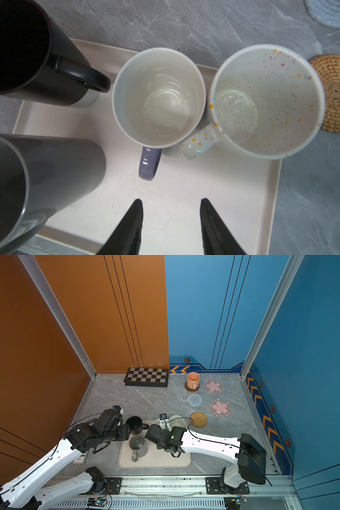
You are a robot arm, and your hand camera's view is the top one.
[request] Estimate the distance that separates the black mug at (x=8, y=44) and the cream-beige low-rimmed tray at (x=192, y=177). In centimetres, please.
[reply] 26.4 cm
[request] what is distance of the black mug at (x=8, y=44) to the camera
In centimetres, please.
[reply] 15.9 cm
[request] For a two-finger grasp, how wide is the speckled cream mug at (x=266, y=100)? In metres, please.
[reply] 0.091 m
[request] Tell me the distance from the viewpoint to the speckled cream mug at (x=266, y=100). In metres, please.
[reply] 0.179 m
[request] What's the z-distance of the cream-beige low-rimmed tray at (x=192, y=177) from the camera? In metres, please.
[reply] 0.204 m
